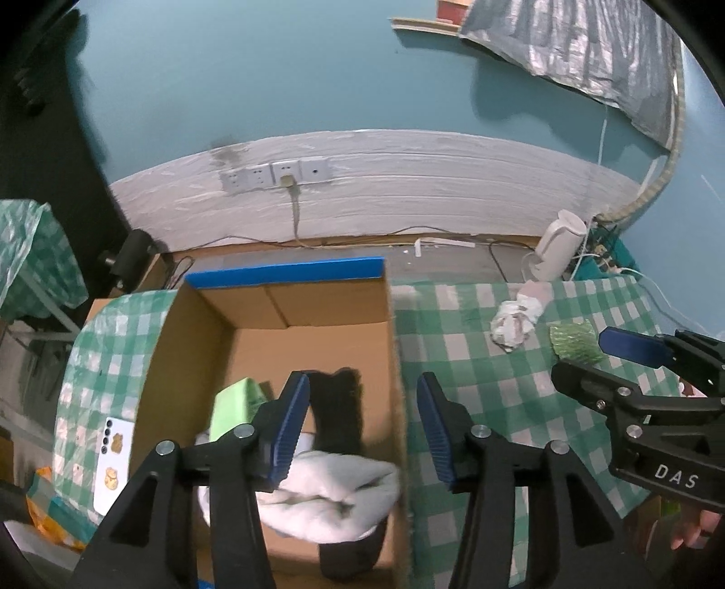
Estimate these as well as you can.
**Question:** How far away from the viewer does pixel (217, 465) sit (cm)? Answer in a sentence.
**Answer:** The depth of pixel (217, 465) is 6.0 centimeters.

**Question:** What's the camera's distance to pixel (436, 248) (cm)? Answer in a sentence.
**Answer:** The z-distance from the camera to pixel (436, 248) is 96.0 centimeters.

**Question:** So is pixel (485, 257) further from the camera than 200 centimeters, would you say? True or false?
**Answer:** false

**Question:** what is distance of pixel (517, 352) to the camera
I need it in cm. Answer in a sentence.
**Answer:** Pixel (517, 352) lies at roughly 33.2 centimeters from the camera.

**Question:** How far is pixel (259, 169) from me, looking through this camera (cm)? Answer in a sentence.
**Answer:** Pixel (259, 169) appears at a camera distance of 72.0 centimeters.

